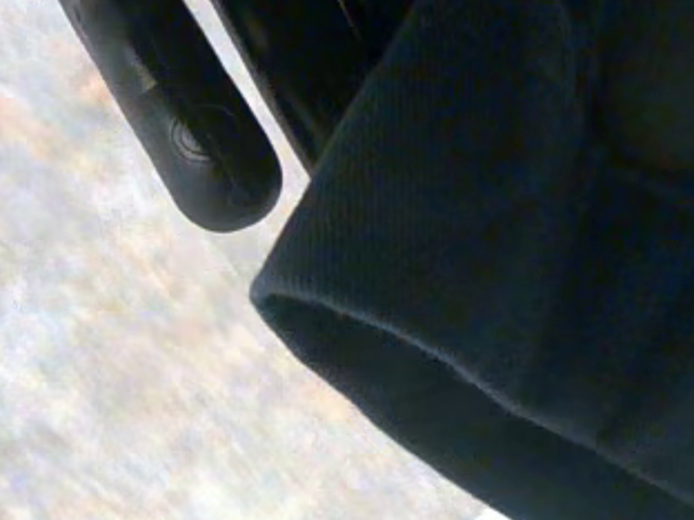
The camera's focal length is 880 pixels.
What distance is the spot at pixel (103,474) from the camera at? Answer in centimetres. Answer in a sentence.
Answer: From the lens, the spot at pixel (103,474) is about 63.1 centimetres away.
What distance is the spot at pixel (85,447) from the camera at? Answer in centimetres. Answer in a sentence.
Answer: From the lens, the spot at pixel (85,447) is about 62.6 centimetres away.
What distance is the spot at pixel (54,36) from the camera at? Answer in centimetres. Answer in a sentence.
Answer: From the lens, the spot at pixel (54,36) is about 57.8 centimetres away.
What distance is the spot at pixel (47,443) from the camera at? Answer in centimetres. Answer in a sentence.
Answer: From the lens, the spot at pixel (47,443) is about 62.3 centimetres away.
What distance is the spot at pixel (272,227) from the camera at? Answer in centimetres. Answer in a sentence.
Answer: From the lens, the spot at pixel (272,227) is about 61.0 centimetres away.
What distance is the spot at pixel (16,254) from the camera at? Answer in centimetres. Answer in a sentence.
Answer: From the lens, the spot at pixel (16,254) is about 60.0 centimetres away.
